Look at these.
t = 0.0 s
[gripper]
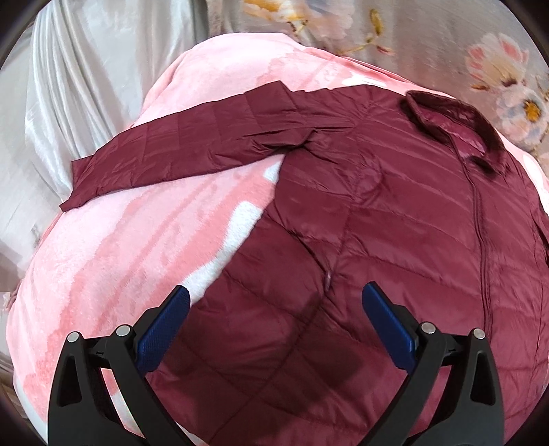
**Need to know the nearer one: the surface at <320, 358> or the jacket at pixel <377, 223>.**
surface at <320, 358>

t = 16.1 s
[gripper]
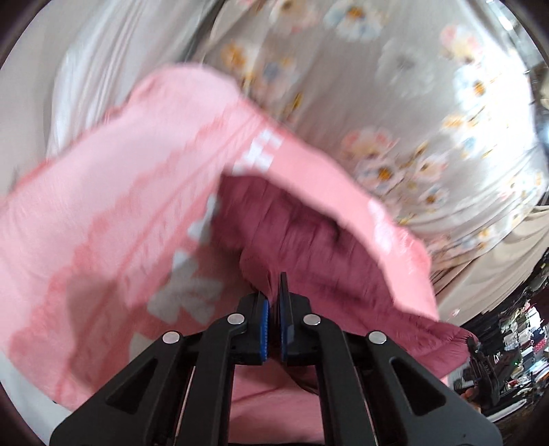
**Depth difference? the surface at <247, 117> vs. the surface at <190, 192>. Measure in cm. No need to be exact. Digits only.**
27

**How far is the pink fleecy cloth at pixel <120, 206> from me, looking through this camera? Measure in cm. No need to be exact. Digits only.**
26

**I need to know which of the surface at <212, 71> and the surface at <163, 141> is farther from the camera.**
surface at <212, 71>

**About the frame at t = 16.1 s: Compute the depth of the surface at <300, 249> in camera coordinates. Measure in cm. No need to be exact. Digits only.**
19

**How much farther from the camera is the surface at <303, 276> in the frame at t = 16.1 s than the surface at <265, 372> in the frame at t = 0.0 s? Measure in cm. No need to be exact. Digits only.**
6

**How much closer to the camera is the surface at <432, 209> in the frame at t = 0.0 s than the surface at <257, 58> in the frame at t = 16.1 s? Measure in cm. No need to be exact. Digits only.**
37

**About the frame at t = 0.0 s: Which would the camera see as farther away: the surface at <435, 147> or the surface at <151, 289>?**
surface at <435, 147>

